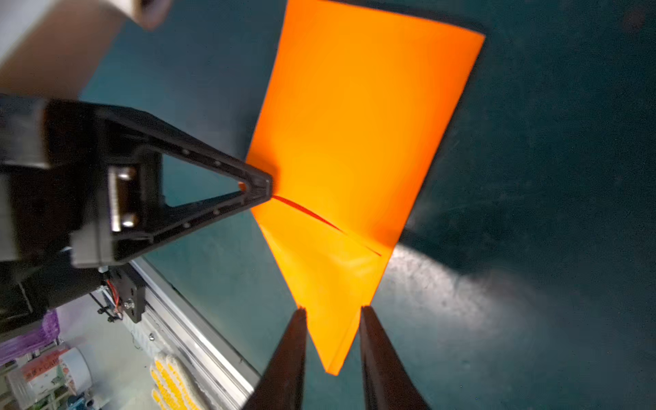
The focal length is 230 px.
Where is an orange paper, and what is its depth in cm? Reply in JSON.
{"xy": [370, 76], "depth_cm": 11.1}
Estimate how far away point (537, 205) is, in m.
0.09
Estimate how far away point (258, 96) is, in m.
0.15
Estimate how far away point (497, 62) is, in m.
0.09
